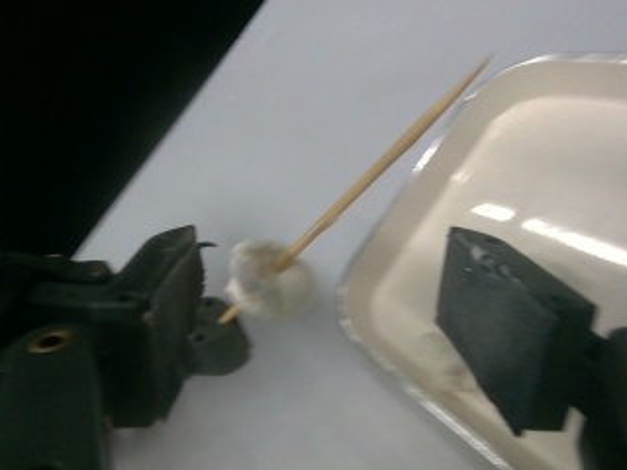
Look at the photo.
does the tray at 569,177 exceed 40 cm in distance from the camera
No.
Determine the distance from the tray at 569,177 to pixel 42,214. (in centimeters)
88.1
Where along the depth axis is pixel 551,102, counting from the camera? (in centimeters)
19.9
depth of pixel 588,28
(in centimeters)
21.0
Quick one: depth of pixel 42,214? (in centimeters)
79.0
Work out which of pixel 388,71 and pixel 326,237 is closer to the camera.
pixel 326,237
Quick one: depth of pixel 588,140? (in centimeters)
18.2
